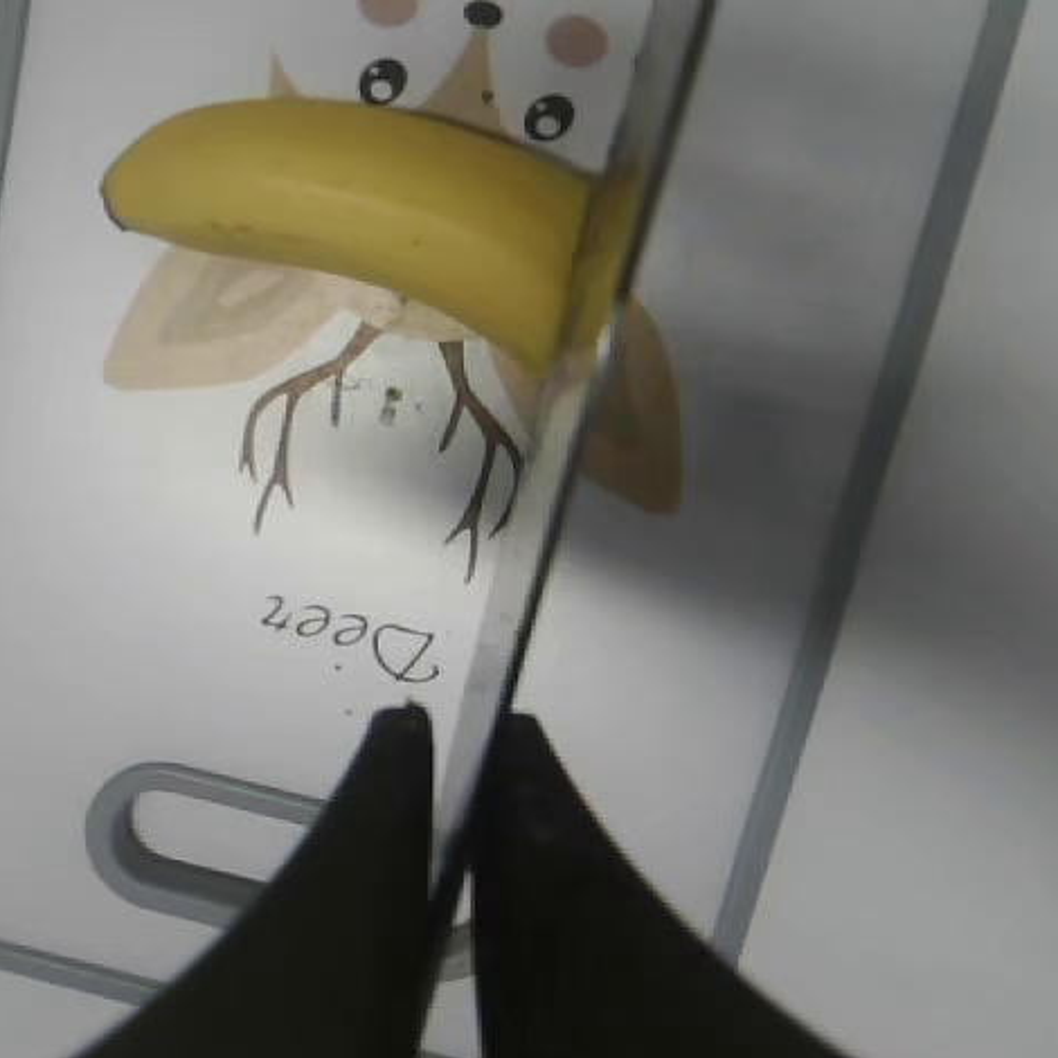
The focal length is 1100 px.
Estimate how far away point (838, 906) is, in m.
0.282
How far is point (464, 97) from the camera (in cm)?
24.4
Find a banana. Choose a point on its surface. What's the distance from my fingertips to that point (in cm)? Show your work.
Where the fingertips would meet: at (455, 805), depth ≈ 12.0 cm
Banana: at (415, 203), depth ≈ 21.9 cm
Forward = object depth - fingertip depth = 21.9 - 12.0 = 9.9 cm
Right of the fingertips ≈ -0.6 cm
Down from the fingertips ≈ -9.3 cm
Total distance = sqrt(forward^2 + right^2 + down^2) = sqrt(9.9^2 + (-0.6)^2 + (-9.3)^2) = 13.6 cm
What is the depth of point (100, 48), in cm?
24.7
